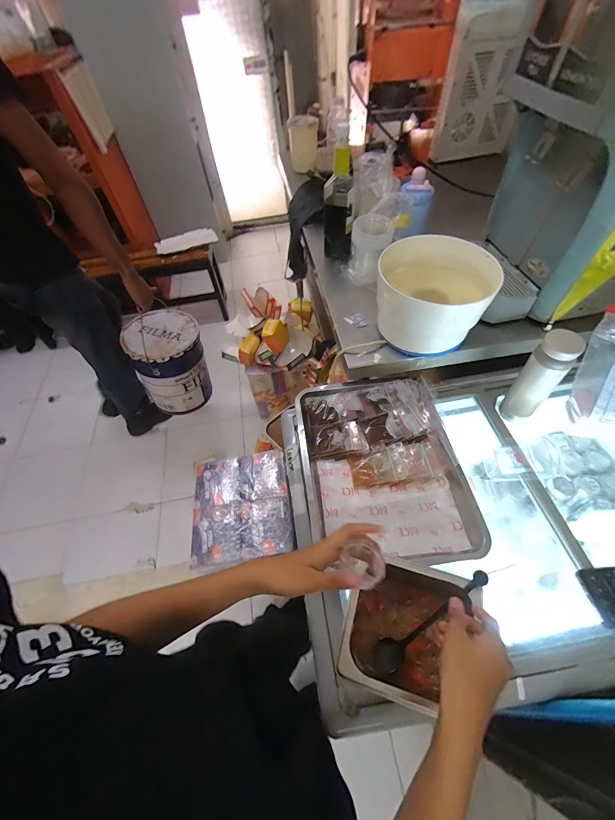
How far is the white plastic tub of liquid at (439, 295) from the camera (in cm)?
66.2
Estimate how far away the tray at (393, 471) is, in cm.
66.0
